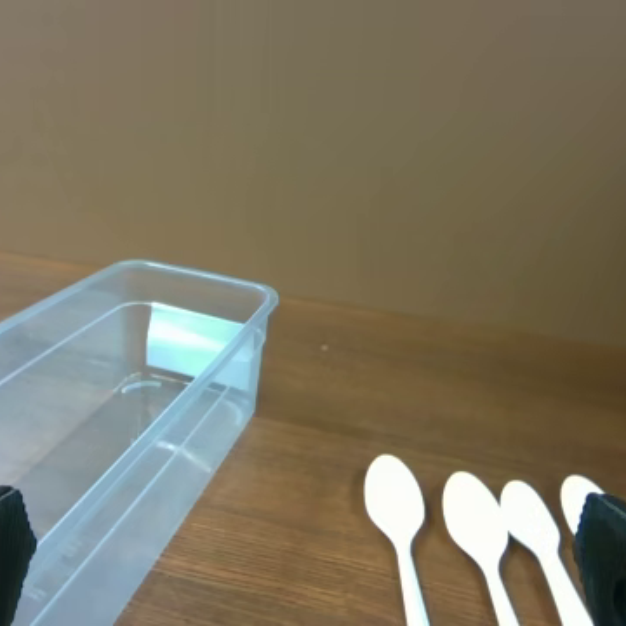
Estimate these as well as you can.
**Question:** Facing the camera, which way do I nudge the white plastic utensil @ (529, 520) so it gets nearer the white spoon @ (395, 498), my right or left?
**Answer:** right

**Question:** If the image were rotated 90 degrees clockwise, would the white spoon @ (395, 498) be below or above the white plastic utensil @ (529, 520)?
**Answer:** above

